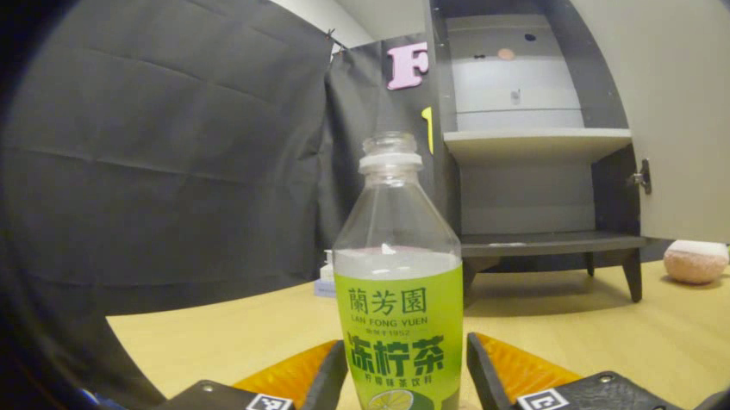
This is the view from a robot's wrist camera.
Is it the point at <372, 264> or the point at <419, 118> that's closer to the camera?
The point at <372, 264>
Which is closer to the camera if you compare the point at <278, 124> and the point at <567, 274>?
The point at <567, 274>
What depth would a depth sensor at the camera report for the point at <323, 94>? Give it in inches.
52.7in
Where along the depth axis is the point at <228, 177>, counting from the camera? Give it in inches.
35.9in
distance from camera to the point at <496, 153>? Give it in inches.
20.1in
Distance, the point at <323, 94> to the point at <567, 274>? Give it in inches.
55.0in
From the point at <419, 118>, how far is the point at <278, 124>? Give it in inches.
24.2in
